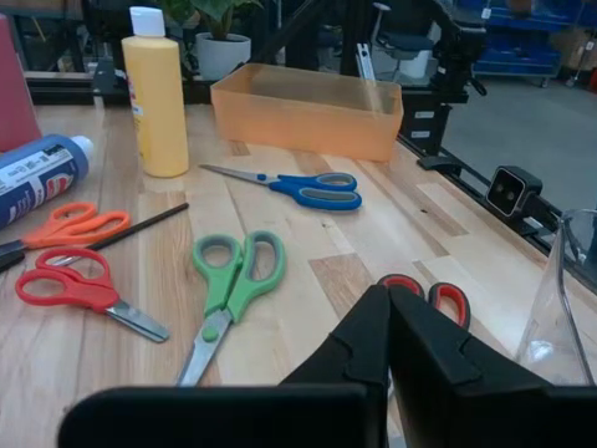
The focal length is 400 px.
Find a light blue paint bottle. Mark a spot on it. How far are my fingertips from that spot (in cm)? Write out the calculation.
Where the fingertips would meet: at (392, 299), depth ~ 11.0 cm
Light blue paint bottle: at (10, 184), depth ~ 32.4 cm
Ahead = object depth - fingertip depth = 32.4 - 11.0 = 21.4 cm
Right of the fingertips ~ -28.9 cm
Down from the fingertips ~ -5.4 cm
Total distance = sqrt(ahead**2 + right**2 + down**2) = sqrt(21.4**2 + (-28.9)**2 + (-5.4)**2) = 36.4 cm
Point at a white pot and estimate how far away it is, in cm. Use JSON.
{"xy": [220, 54], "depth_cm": 70.1}
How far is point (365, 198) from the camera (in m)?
0.460
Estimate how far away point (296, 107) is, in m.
0.500
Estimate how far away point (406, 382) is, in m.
0.082
